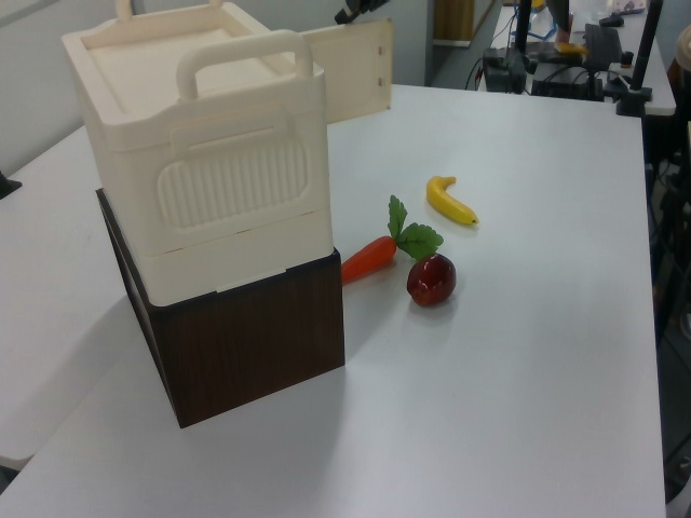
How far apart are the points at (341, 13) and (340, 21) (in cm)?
1.2
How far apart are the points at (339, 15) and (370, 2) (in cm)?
6.1
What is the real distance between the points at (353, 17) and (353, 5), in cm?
4.6
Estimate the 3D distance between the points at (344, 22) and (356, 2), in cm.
6.2
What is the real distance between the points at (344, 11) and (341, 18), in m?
0.01
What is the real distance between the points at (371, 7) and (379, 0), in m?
0.03
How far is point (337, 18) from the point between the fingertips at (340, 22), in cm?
0.8
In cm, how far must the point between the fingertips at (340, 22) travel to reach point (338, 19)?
1.3
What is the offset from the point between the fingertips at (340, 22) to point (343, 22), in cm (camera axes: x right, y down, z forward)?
0.5, 0.4, -1.1
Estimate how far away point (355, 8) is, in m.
1.01
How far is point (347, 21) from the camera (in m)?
1.05
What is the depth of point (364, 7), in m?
1.03
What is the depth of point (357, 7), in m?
1.01
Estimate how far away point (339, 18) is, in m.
1.05
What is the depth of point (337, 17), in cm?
105.4
